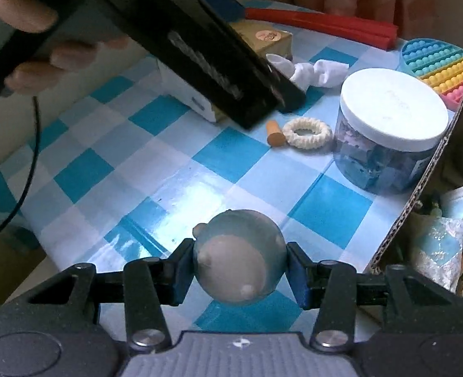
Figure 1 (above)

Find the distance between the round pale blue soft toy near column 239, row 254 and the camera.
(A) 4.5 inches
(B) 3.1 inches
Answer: (A)
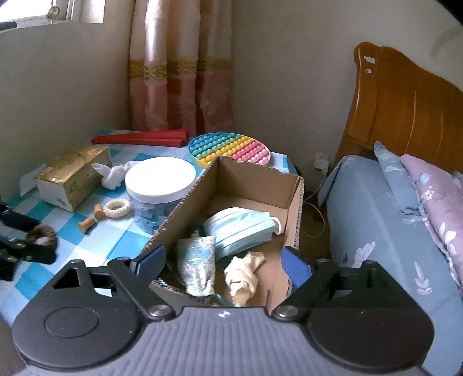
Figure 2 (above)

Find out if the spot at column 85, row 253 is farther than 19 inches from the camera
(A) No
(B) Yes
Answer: (A)
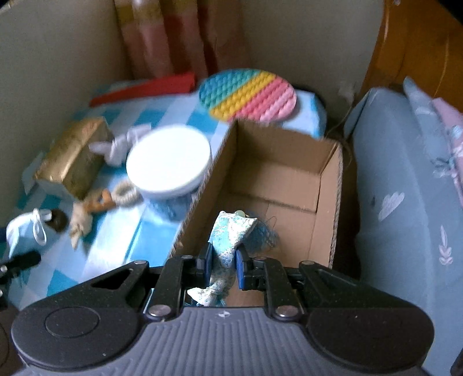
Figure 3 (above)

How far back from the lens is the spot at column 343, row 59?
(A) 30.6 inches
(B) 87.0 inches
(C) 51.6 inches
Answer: (A)
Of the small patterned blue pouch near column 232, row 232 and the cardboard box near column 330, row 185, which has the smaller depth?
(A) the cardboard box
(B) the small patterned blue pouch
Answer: (B)
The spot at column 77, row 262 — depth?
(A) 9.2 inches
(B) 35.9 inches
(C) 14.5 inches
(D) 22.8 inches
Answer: (A)
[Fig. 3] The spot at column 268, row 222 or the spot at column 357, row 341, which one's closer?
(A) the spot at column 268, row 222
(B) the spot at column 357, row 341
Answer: (B)
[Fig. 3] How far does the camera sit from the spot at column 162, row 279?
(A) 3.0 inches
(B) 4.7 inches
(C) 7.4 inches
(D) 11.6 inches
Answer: (A)
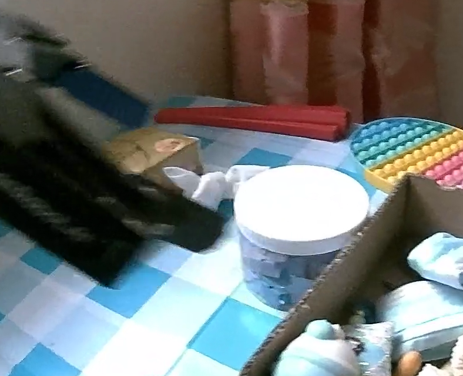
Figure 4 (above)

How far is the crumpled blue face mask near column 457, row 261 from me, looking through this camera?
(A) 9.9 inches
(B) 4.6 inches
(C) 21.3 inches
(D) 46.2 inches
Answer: (A)
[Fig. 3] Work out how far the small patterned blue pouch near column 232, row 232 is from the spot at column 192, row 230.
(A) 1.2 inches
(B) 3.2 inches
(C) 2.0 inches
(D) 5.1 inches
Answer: (B)
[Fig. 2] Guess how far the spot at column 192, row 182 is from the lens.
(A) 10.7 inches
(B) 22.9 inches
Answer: (A)
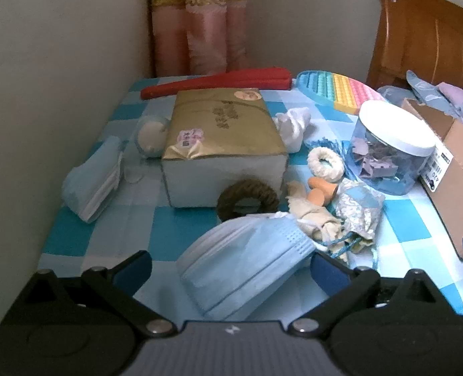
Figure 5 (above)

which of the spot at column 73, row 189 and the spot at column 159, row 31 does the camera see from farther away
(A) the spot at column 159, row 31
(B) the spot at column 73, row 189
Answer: (A)
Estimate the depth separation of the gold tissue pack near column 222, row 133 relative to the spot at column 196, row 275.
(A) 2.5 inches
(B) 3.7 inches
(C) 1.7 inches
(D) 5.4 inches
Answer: (C)
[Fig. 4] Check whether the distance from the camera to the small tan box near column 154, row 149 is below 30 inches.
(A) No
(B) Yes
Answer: (B)
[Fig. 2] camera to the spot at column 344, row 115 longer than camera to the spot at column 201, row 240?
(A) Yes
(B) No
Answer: (A)
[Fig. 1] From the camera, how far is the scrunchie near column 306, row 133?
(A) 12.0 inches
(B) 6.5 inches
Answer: (A)
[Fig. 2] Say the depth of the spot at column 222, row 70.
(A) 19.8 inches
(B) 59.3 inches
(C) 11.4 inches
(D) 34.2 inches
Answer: (D)
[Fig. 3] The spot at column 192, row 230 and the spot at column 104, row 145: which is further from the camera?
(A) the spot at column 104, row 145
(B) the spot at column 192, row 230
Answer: (A)
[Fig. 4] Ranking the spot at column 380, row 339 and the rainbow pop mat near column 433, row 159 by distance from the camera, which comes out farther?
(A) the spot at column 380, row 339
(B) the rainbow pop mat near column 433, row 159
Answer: (B)
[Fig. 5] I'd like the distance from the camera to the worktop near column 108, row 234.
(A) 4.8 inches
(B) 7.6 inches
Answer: (B)
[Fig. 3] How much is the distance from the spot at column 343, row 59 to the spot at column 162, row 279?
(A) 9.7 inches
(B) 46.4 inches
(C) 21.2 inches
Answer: (B)
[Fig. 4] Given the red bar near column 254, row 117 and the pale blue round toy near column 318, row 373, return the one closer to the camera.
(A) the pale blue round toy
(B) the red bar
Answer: (A)
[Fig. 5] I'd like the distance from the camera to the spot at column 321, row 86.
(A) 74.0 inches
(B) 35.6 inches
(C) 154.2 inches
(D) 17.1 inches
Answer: (D)
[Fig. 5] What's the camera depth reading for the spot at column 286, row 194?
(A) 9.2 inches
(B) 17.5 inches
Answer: (A)
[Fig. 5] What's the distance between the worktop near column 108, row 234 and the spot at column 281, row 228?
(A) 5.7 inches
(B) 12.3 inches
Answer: (A)
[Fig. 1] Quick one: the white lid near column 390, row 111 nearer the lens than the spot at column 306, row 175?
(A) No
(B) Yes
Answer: (B)
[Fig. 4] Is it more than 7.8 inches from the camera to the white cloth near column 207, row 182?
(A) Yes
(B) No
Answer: (A)
